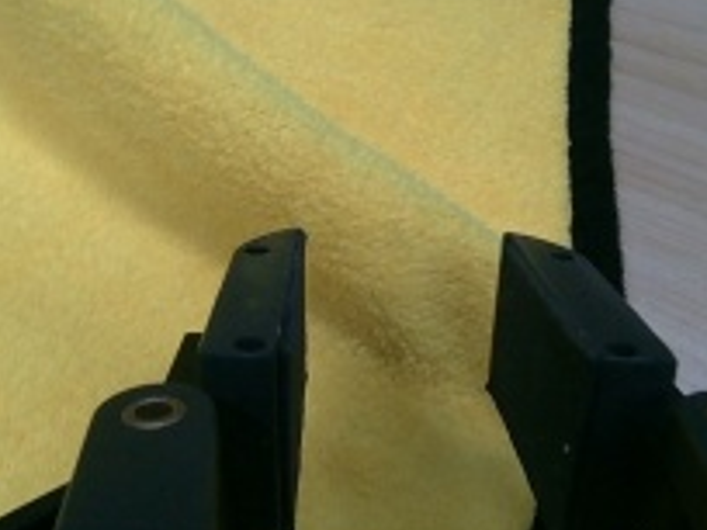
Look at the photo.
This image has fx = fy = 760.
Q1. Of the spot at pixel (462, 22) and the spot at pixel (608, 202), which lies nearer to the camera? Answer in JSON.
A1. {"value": "spot at pixel (608, 202)"}

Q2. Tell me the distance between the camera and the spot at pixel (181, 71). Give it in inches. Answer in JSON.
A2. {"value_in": 4.7}

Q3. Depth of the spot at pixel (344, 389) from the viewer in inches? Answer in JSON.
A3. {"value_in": 4.3}

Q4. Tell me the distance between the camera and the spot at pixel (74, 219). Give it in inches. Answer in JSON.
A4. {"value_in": 5.0}

